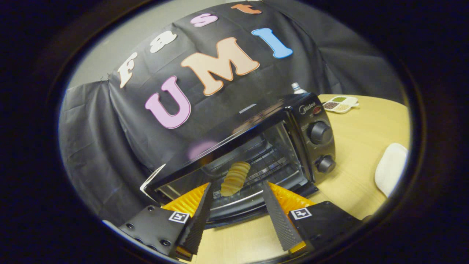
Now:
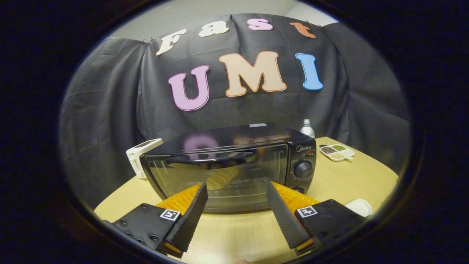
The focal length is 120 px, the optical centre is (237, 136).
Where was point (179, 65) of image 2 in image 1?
[147, 87]
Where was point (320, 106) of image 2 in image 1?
[300, 69]
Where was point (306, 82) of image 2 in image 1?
[275, 52]
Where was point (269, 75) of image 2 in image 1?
[237, 59]
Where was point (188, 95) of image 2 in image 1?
[170, 112]
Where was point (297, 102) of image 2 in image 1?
[277, 73]
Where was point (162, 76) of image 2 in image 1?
[138, 105]
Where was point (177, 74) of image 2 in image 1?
[150, 97]
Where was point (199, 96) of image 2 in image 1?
[181, 108]
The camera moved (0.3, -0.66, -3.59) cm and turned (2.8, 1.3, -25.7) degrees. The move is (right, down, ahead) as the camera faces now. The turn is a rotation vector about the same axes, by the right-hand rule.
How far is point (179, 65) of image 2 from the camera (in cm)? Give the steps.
Match in image 1: (147, 87)
Lens distortion: too large to triangulate
Depth ≈ 60.6 cm
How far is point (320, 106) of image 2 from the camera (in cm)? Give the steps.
Match in image 1: (300, 69)
Lens distortion: too large to triangulate
Depth ≈ 61.3 cm
